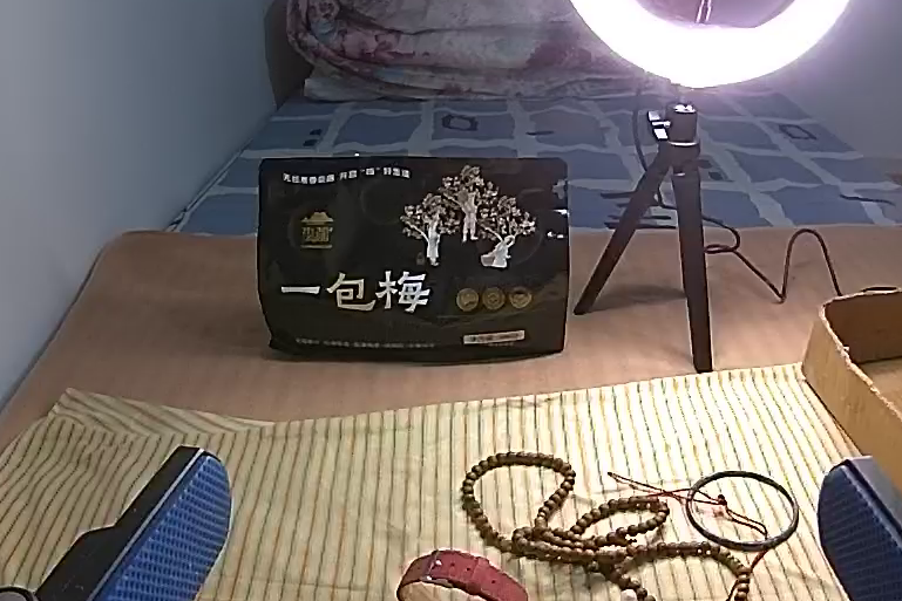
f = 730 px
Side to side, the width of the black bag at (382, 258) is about 5.9 inches.
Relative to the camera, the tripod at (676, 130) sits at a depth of 20.3 inches.
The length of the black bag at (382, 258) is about 9.0 inches.
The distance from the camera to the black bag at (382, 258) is 20.6 inches.
